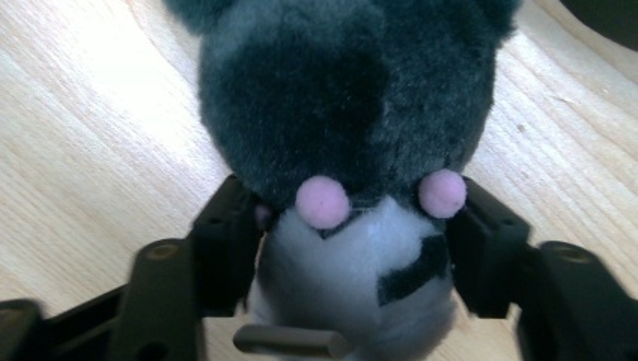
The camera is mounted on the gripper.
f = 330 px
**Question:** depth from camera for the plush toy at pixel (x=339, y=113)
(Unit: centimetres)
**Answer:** 7.3 cm

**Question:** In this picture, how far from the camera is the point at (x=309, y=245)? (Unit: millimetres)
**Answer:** 76 mm

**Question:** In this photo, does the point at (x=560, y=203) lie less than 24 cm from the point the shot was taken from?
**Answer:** Yep

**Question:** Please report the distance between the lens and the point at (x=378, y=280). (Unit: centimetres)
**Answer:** 7.3 cm

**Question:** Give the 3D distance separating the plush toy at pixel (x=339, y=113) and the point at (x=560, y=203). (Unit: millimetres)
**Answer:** 98 mm

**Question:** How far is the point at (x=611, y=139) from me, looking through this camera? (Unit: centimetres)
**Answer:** 11.4 cm

